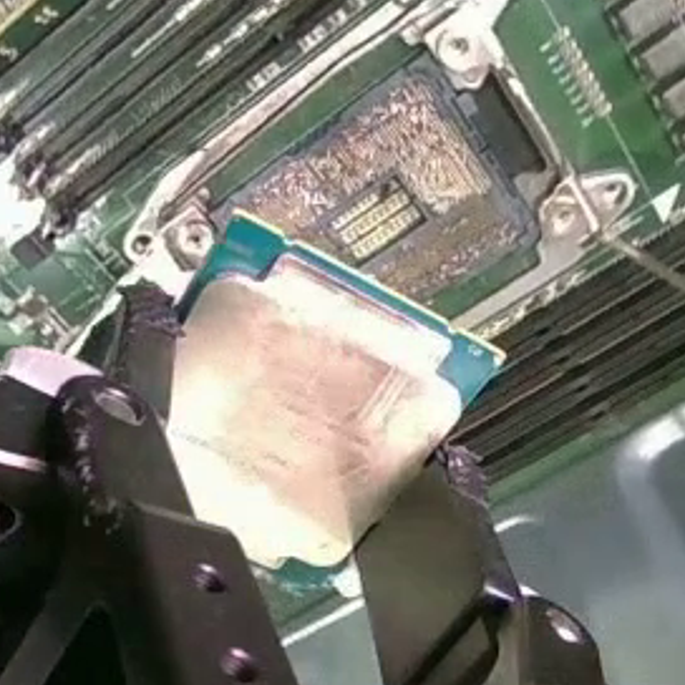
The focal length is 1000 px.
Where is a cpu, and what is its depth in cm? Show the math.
Pixel: (318, 424)
Edges: (174, 340), (411, 475)
Size in the image = √((411 − 174)² + (475 − 340)²) = 273 px
Real size ≈ 4.1 cm
Depth = focal length × real size / size in the image = 1000 × 4.1 / 273 = 15.0 cm
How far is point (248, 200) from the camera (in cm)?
22.6
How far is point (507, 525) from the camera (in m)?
0.276
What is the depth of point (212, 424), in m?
0.144
